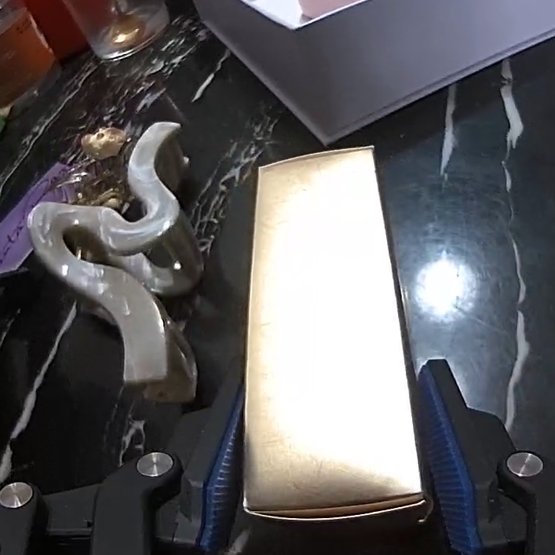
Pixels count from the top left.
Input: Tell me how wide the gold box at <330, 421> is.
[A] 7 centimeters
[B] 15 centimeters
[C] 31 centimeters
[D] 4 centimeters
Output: D
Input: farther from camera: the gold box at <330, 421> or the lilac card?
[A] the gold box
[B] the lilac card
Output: B
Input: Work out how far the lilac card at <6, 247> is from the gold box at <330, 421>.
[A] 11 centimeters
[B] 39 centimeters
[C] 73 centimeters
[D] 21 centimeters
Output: D
